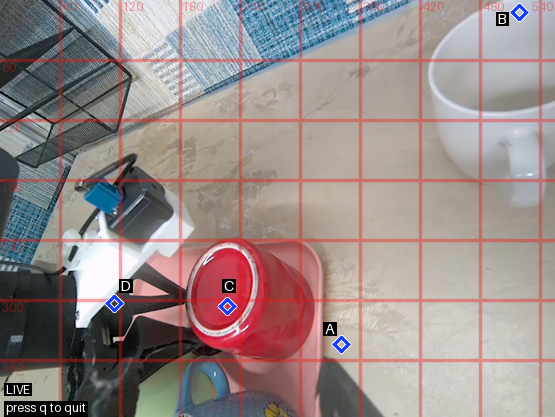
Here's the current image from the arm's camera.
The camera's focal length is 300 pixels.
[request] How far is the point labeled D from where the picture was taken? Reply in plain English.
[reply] 18.4 cm, roughly.
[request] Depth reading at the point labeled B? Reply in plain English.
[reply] 20.8 cm from the camera.
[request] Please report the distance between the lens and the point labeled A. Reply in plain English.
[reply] Somewhere near 26.5 cm.
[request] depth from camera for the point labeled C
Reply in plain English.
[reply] The depth is 22.7 cm.
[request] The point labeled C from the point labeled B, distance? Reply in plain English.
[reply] Estimated: 25.9 cm.
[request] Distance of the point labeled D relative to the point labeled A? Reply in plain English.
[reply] That's roughly 18.6 cm.
